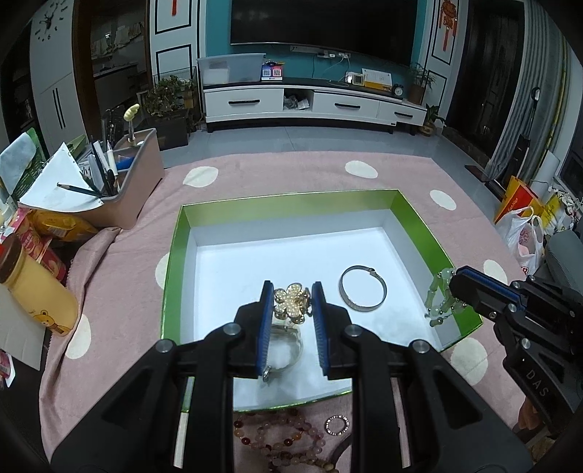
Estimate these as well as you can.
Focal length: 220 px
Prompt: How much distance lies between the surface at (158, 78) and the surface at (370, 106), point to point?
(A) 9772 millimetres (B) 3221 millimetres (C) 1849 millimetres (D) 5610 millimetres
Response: C

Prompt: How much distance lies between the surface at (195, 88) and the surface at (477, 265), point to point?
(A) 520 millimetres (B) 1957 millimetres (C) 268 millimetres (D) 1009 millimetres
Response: B

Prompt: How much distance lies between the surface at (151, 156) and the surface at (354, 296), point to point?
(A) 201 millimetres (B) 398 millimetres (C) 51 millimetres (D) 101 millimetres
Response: B

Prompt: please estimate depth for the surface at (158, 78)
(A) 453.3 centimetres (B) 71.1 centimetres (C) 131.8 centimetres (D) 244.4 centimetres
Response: C

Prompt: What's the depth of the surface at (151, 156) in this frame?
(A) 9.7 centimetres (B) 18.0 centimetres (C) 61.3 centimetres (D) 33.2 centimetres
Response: D

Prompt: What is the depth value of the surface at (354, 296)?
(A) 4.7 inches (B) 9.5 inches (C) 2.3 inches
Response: B

